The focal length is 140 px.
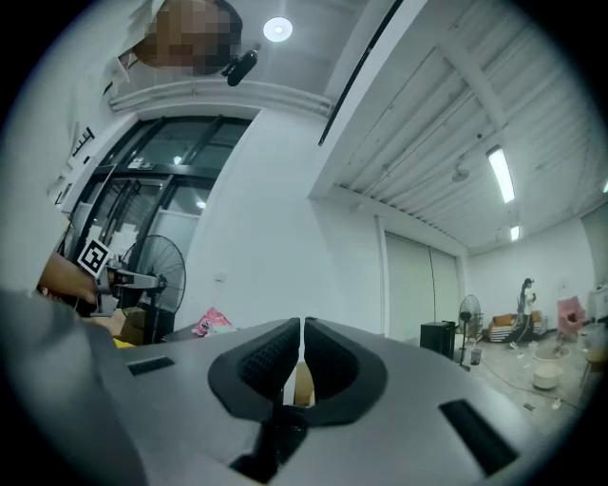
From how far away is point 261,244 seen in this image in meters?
1.527

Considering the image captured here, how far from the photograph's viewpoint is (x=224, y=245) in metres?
1.408

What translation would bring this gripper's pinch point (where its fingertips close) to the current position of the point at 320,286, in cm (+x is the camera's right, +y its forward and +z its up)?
(18.6, 146.4, -39.9)

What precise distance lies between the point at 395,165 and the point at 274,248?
1.758 metres

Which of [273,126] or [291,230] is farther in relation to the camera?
[273,126]

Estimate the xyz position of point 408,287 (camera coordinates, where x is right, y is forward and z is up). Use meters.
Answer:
(1.898, 2.245, -0.756)

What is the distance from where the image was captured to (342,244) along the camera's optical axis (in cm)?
182.4

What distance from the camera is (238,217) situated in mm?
1544

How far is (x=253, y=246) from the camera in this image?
1.493 m

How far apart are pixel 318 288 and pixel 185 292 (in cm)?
138.5

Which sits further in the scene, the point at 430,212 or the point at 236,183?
the point at 430,212

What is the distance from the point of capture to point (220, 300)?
4.069 ft

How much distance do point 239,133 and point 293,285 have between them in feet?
11.172

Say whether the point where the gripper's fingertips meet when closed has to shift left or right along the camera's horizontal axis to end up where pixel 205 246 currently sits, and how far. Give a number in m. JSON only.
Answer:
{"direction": "left", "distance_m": 1.029}

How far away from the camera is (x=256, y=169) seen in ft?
5.968

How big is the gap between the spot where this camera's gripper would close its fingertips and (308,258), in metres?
1.527

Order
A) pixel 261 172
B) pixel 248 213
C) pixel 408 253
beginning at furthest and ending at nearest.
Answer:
pixel 408 253
pixel 261 172
pixel 248 213

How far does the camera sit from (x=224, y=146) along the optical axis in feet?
7.846

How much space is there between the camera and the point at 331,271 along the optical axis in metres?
1.660

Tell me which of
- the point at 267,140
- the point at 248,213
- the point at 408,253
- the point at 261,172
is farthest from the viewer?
the point at 408,253

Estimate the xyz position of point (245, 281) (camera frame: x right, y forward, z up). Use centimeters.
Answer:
(-58.9, 136.5, -35.8)

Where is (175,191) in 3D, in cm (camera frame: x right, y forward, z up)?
(-215.5, 184.8, 90.9)

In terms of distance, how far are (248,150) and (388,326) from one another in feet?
10.567

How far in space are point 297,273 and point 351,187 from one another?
1.462 meters

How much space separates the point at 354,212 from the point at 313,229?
77.1 centimetres

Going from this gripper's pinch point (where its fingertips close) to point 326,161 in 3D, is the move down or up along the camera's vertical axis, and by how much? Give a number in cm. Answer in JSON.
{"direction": "up", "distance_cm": 90.3}
